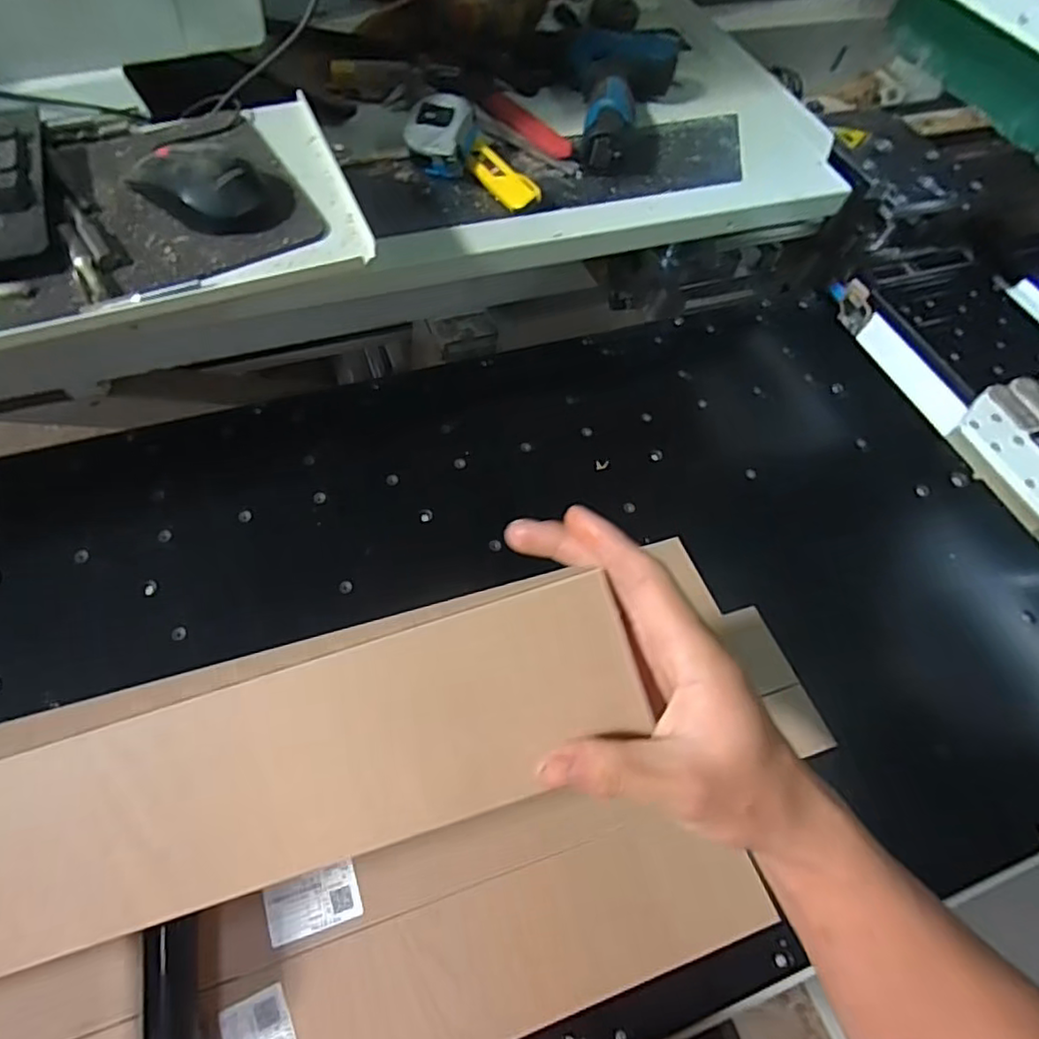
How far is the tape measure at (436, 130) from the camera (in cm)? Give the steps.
Opposite edges: (444, 93), (445, 178)
True size: about 8.3 cm
Apparent size = sqrt((445 - 444)^2 + (178 - 93)^2) = 85 px
Focal length: about 630 px
Distance = focal length * true size / apparent size = 630 * 8.3 / 85 = 61.5 cm
